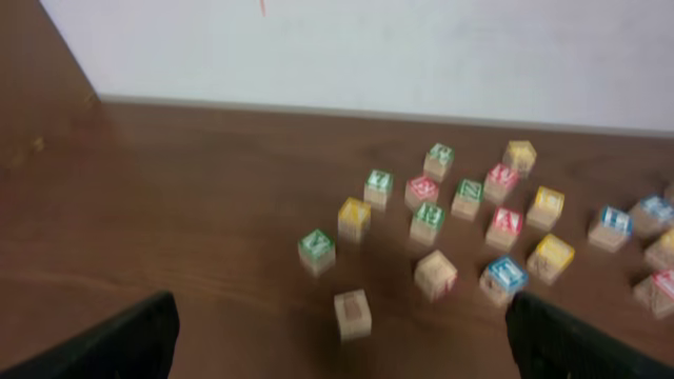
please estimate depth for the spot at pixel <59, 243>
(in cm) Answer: 41.2
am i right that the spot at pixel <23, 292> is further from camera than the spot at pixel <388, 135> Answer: Nope.
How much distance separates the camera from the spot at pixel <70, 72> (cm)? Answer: 57.5
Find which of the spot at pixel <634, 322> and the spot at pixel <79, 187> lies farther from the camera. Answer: spot at pixel <79, 187>
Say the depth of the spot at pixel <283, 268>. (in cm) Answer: 38.5
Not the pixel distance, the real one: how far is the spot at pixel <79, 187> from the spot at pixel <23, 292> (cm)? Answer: 15.5
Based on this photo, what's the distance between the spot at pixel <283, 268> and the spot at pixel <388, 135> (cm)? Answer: 27.0
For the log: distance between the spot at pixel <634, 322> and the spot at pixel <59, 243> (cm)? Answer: 64.4
